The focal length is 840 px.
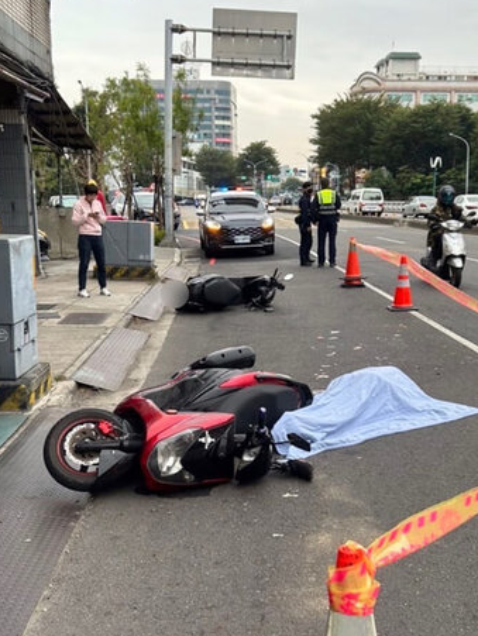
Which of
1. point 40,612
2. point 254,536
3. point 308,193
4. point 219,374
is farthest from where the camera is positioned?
point 308,193

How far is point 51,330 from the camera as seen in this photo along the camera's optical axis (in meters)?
11.0

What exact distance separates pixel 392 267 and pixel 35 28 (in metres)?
9.82

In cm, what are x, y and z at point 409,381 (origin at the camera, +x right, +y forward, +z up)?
(150, 733, -56)

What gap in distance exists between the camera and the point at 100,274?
1429 cm

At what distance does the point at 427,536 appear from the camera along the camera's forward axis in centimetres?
286

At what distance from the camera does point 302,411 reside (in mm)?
6482

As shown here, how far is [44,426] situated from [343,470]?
255 centimetres

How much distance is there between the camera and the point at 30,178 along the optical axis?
718 inches

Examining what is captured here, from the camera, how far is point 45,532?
4643 mm

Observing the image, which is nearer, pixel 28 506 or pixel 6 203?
pixel 28 506

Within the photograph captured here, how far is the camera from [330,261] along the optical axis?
66.2 ft

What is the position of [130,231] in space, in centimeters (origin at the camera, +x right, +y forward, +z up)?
(-220, 1738, 172)

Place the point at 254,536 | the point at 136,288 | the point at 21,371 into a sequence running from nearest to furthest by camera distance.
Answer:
the point at 254,536 → the point at 21,371 → the point at 136,288

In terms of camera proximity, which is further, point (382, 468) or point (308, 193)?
point (308, 193)

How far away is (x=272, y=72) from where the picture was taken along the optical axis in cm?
2865

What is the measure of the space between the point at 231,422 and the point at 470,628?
6.68ft

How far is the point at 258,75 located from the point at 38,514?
25604 millimetres

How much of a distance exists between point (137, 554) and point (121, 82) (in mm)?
36137

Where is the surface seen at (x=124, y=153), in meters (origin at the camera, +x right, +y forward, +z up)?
(-5.09, 38.66, 7.32)

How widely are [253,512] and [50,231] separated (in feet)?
73.1

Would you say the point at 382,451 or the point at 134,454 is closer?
the point at 134,454

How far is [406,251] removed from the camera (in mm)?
23492
